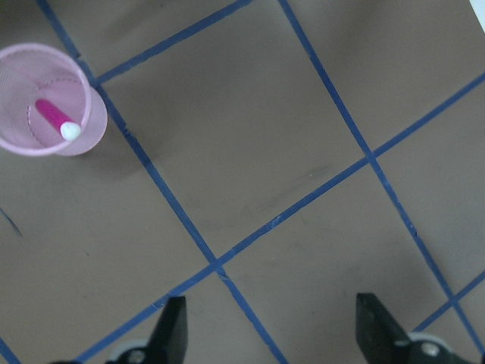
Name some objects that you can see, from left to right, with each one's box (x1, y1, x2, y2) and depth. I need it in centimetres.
- pink plastic cup: [0, 43, 107, 156]; 32.7 cm
- pink marker: [35, 99, 81, 141]; 27.6 cm

